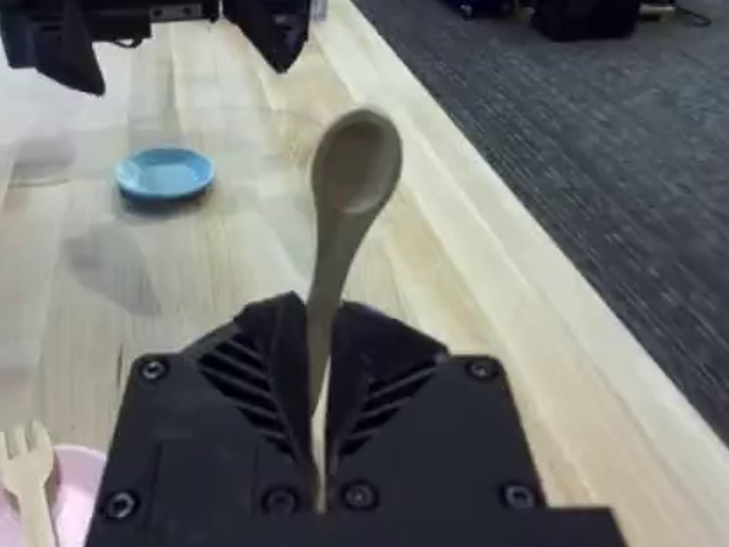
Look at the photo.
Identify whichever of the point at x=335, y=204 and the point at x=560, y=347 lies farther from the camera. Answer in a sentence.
Between the point at x=335, y=204 and the point at x=560, y=347, the greater distance from the camera belongs to the point at x=560, y=347.
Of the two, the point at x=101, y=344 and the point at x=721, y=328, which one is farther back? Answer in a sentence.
Of the point at x=101, y=344 and the point at x=721, y=328, the one sitting further away is the point at x=721, y=328.
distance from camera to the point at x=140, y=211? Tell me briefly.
The depth of the point at x=140, y=211 is 48.6cm.
